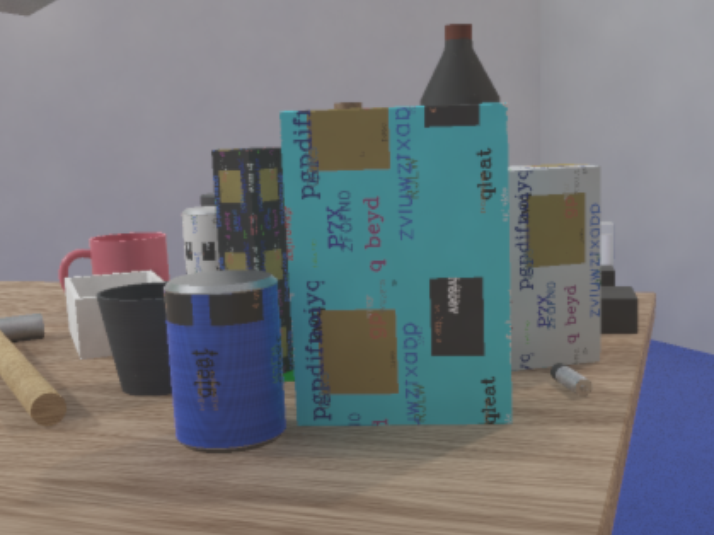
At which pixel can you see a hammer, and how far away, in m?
(5,358), 0.798 m

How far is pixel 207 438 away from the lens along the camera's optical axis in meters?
0.600

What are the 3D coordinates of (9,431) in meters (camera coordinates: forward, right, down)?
(0.673, -0.248, 0.117)

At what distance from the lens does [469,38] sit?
1.019 m

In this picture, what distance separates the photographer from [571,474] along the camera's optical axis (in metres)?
0.538

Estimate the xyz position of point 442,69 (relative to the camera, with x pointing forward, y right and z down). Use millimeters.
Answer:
(1016, 93, -215)

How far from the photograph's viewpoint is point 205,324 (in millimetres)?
589

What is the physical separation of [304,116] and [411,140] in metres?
0.072

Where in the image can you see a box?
(399, 264)

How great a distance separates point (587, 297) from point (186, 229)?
18.41 inches

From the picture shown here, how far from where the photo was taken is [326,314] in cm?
63.8

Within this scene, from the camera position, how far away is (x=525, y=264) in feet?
2.489

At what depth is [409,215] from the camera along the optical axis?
2.036 ft

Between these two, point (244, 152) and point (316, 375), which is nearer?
point (316, 375)

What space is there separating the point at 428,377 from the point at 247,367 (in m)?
0.125

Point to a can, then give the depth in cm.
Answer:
[225,360], 59.2 cm

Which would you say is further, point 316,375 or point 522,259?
point 522,259

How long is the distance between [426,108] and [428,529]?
0.273m

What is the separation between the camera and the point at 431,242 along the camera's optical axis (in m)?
0.622
